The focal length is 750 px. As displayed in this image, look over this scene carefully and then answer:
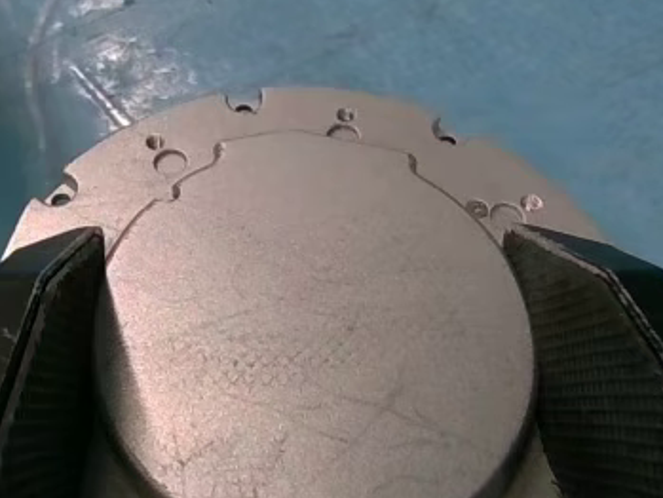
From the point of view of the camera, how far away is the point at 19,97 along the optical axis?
18.5 centimetres

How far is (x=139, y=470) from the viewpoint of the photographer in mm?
80

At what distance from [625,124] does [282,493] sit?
0.396ft

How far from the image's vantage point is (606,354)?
0.271 feet

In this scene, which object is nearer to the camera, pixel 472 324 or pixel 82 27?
pixel 472 324

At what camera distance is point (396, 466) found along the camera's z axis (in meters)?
0.083

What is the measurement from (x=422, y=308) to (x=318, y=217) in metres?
0.018

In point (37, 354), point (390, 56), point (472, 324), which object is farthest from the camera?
point (390, 56)

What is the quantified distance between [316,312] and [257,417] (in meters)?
0.015

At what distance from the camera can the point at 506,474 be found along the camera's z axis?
8.6 centimetres

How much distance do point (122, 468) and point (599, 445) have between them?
51 mm

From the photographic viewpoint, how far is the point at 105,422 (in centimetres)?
8.4

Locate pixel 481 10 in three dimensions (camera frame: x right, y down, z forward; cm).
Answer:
(3.6, -5.8, 18.4)

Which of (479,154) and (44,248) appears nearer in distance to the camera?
(44,248)

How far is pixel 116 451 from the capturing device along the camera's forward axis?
3.28 inches

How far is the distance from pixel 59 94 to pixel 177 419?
0.418 feet

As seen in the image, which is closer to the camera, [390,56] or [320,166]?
[320,166]

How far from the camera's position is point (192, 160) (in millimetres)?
111

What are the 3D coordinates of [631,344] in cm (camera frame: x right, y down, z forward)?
(2.9, 0.9, 7.9)

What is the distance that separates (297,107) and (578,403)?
6.0 cm

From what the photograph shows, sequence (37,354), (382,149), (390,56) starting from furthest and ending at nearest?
(390,56) → (382,149) → (37,354)

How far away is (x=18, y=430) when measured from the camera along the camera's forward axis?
0.065 metres

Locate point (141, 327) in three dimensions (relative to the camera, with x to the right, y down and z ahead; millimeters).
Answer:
(-23, 10, 90)
